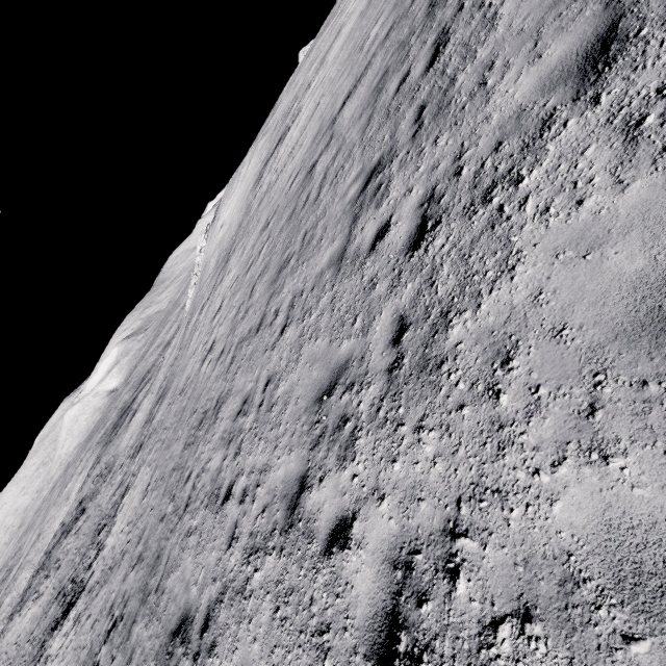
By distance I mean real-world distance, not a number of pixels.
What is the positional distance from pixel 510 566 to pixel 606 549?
22.7 inches

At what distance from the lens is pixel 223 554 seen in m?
5.96

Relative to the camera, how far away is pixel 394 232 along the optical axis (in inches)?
193

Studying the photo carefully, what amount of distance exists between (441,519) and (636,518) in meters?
1.26

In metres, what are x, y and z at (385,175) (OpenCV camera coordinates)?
(0.94, -2.81, 5.94)

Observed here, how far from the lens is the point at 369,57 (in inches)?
413

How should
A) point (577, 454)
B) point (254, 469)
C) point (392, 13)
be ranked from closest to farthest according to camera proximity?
point (577, 454)
point (254, 469)
point (392, 13)

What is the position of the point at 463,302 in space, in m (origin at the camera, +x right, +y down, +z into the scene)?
(1.28, -0.30, 3.27)

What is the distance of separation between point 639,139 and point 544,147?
826 mm

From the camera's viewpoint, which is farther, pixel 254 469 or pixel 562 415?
pixel 254 469

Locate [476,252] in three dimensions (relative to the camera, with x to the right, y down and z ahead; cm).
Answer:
(145, -82, 337)

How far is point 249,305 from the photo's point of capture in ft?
38.5

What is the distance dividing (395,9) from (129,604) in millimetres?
20203

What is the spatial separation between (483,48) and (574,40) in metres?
1.84

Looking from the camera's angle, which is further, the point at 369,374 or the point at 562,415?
the point at 369,374

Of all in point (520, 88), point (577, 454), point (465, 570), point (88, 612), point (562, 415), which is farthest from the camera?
point (88, 612)

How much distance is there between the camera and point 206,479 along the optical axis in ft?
27.8

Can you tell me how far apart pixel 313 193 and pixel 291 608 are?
9461 mm

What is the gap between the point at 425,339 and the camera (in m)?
3.54

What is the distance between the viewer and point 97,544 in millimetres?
23641

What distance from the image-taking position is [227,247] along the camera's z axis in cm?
2481

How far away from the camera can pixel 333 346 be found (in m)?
5.27
